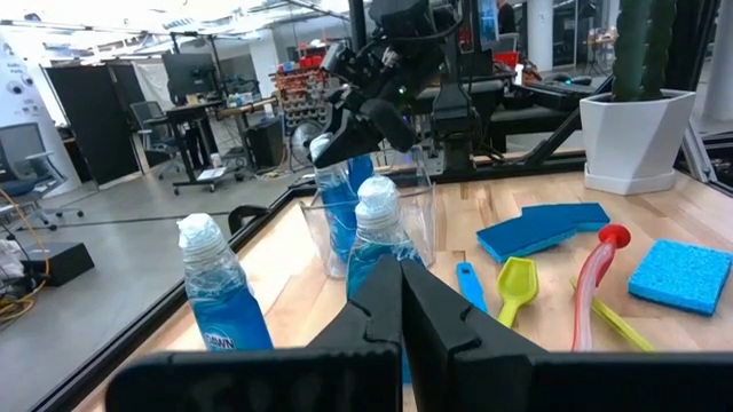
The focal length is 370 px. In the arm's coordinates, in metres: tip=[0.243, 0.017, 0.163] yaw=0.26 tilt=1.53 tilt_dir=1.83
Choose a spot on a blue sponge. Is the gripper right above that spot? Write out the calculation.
Blue sponge: at (680, 275)
Spot straight below the gripper: below the picture
Gap right in the picture ~ 0.251 m
Gap up in the picture ~ 0.197 m
Picture right, in the arm's axes = (cos(yaw), sin(yaw)) = (cos(0.26), sin(0.26)) = (0.966, 0.257)
Picture up, in the arm's axes = (-sin(yaw), cos(yaw)) = (-0.257, 0.966)
Move = gap right * picture right + gap up * picture up = 0.251 * (0.966, 0.257) + 0.197 * (-0.257, 0.966) = (0.192, 0.255) m
Goal = tip + move = (0.243, 0.017) + (0.192, 0.255) = (0.435, 0.272) m
Length of the move = sqrt(0.192**2 + 0.255**2) = 0.319 m
Lined up (within 0.02 m)? 0.319 >= 0.02, so no
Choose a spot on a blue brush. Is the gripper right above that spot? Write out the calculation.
Blue brush: at (507, 242)
Spot straight below the gripper: below the picture
Gap right in the picture ~ 0.128 m
Gap up in the picture ~ 0.302 m
Picture right, in the arm's axes = (cos(yaw), sin(yaw)) = (cos(0.26), sin(0.26)) = (0.966, 0.257)
Picture up, in the arm's axes = (-sin(yaw), cos(yaw)) = (-0.257, 0.966)
Move = gap right * picture right + gap up * picture up = 0.128 * (0.966, 0.257) + 0.302 * (-0.257, 0.966) = (0.046, 0.325) m
Goal = tip + move = (0.243, 0.017) + (0.046, 0.325) = (0.289, 0.342) m
Length of the move = sqrt(0.046**2 + 0.325**2) = 0.328 m
Lined up (within 0.02 m)? 0.328 >= 0.02, so no
